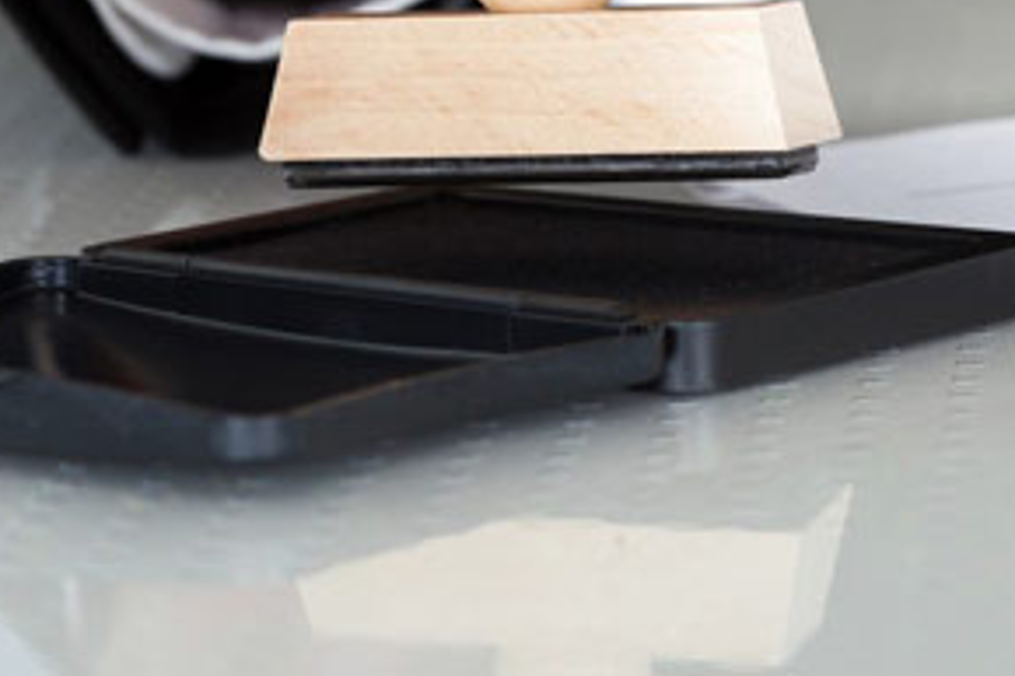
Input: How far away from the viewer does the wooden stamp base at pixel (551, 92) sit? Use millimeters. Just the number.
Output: 445
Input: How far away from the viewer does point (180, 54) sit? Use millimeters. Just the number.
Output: 636
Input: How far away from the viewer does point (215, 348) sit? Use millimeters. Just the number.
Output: 409
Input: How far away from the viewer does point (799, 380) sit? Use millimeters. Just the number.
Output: 410
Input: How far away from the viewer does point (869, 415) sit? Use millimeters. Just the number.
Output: 399
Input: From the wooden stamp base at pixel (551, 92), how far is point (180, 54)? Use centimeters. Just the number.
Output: 20.0
